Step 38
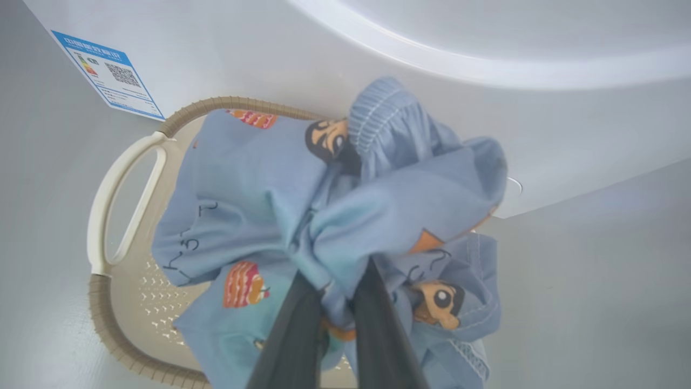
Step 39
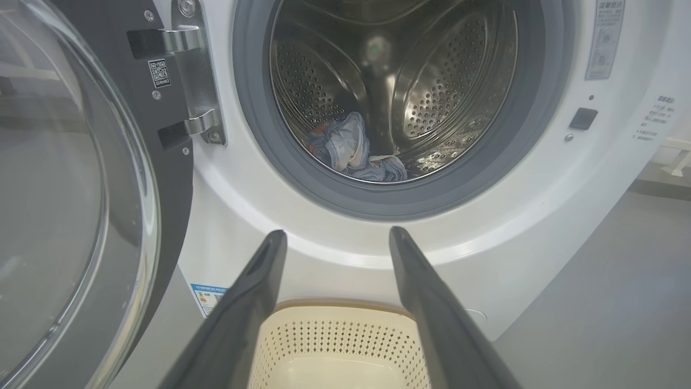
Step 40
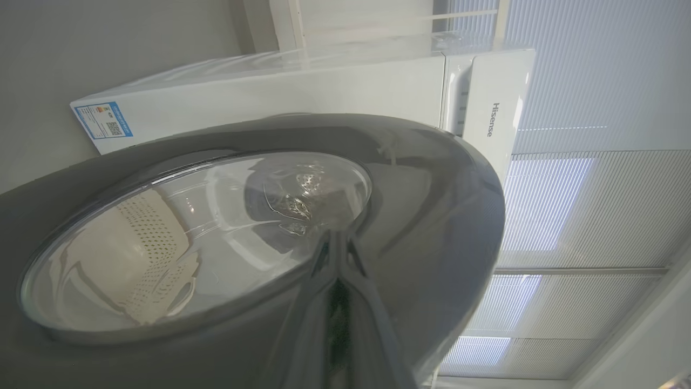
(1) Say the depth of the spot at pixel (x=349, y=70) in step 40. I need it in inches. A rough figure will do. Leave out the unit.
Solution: 15
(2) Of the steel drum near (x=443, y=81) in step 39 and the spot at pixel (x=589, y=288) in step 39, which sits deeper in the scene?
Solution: spot at pixel (x=589, y=288) in step 39
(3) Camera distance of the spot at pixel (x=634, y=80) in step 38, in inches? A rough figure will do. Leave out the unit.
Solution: 6
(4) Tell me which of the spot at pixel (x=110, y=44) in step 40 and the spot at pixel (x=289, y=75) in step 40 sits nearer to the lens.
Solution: spot at pixel (x=289, y=75) in step 40
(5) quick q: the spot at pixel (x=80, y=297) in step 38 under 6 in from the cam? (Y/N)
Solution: N
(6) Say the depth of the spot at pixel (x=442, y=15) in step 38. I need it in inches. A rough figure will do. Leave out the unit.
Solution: 6
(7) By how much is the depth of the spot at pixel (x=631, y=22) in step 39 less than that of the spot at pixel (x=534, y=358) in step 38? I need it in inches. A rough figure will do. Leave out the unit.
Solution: 6
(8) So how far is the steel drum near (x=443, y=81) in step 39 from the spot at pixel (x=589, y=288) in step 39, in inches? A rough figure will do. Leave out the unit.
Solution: 24
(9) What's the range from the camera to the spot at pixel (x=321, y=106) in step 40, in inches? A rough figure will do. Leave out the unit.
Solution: 16
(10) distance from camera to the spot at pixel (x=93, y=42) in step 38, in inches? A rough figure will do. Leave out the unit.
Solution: 8
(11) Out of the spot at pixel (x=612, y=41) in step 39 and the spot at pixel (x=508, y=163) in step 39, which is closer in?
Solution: spot at pixel (x=612, y=41) in step 39
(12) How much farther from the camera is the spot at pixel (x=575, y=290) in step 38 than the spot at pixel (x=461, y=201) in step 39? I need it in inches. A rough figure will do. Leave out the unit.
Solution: 3
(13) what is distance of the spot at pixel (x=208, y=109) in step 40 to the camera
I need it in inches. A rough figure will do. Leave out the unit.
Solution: 17
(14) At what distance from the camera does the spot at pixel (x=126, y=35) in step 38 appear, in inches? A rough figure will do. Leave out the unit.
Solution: 7
